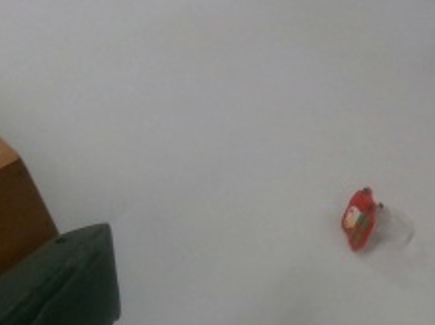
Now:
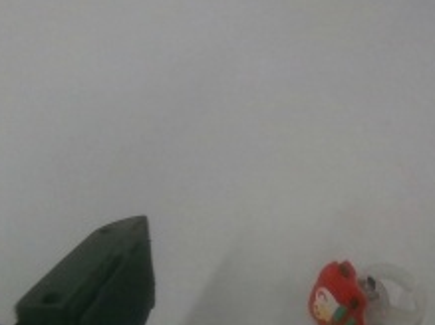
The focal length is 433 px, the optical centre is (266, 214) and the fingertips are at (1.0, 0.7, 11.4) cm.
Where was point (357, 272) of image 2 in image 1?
[373, 193]
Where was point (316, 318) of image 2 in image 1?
[345, 228]
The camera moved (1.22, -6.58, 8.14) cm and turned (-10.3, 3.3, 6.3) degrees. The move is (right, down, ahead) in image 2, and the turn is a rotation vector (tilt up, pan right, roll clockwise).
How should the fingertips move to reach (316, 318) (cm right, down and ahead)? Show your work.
Same point in image 1: (345, 228)
Lens distortion: small
With the camera's turn undone = (345, 228) rotated by (10.3, -3.3, -6.3) degrees = (317, 143)
Shift in y = 143 - 318 = -175 px
Pixels from centre = 143 - 214 = -71 px
Depth = (focal length * move down - pixels from centre * move ahead) / shift = (433 * (-6.58) - (-71) * 8.14) / (-175) = (-2849.14 - (-577.94)) / (-175) = -2271.2 / (-175) = 13.0 cm
Right of the camera = (x - centre x) * depth / focal length = (316 - 266) * 13.0 / 433 = 1.5 cm
Down from the camera = (y - centre y) * depth / focal length = (318 - 214) * 13.0 / 433 = 3.1 cm
From the fingertips = (right, down, depth) - fingertips = (1.5, 3.1, 13.0) - (1.0, 0.7, 11.4) = (0.5, 2.4, 1.6) cm
Would the fingertips close on that exact spot? no
